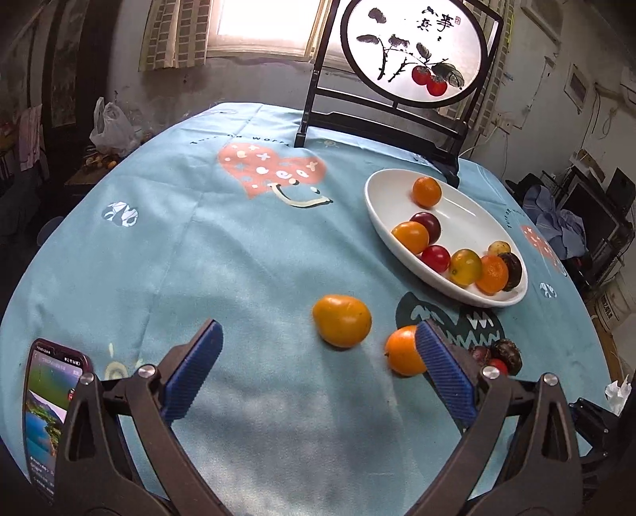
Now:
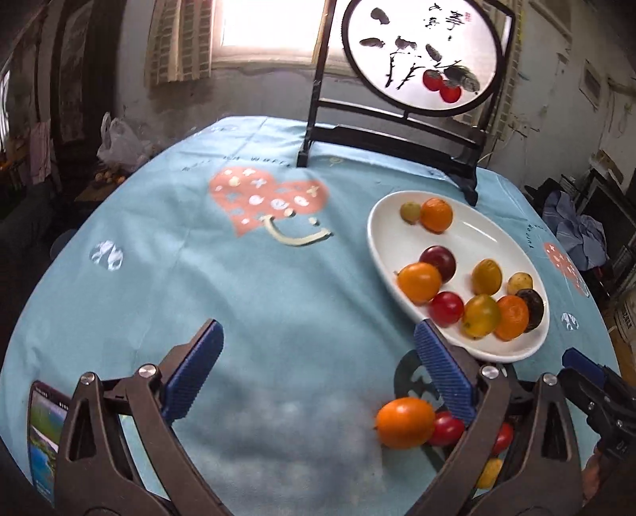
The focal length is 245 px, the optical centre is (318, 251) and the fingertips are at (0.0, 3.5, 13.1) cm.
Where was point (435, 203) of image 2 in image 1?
[424, 179]
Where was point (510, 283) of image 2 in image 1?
[490, 249]
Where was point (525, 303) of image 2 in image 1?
[505, 263]
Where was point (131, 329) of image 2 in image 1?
[148, 276]
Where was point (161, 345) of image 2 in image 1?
[181, 288]
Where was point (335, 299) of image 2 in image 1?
[339, 250]
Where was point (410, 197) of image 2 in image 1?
[400, 173]
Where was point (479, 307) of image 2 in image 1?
[463, 257]
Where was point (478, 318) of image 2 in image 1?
[463, 267]
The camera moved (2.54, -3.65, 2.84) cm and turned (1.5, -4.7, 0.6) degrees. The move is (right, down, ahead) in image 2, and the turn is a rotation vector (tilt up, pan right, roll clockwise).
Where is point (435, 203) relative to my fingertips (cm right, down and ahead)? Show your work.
Match in image 1: (424, 179)
Lens distortion: too large to triangulate
Depth by eye ~ 28.7 cm
Right of the camera ~ 15.1 cm
Down from the camera ~ -6.3 cm
From the fingertips = (right, down, depth) - fingertips = (15.1, -6.3, 28.7) - (0.0, 3.5, 13.1) = (15.1, -9.8, 15.6) cm
Between the fingers? no
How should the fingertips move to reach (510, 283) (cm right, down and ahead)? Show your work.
Match in image 1: (490, 249)
Lens distortion: too large to triangulate
Depth by eye ~ 22.7 cm
Right of the camera ~ 23.4 cm
Down from the camera ~ 3.8 cm
From the fingertips = (right, down, depth) - fingertips = (23.4, 3.8, 22.7) - (0.0, 3.5, 13.1) = (23.4, 0.3, 9.6) cm
Between the fingers? no
